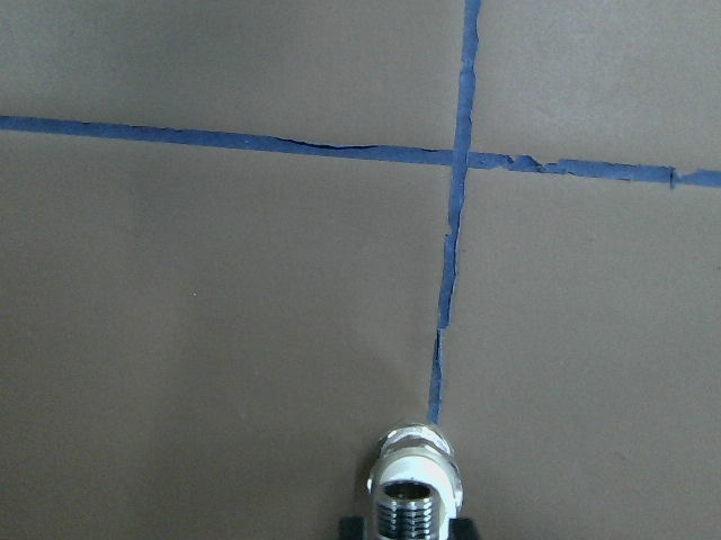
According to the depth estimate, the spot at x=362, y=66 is 0.33 m from the camera.
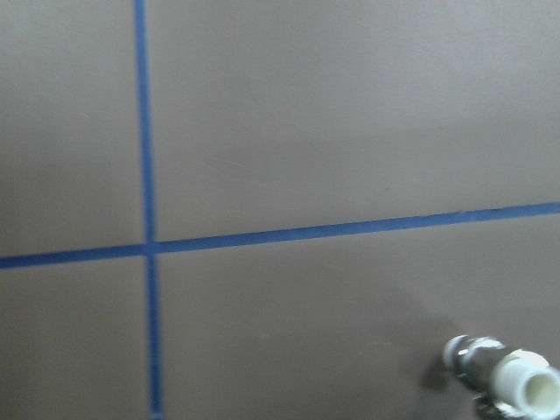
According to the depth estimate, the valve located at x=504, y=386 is 0.25 m from the camera.
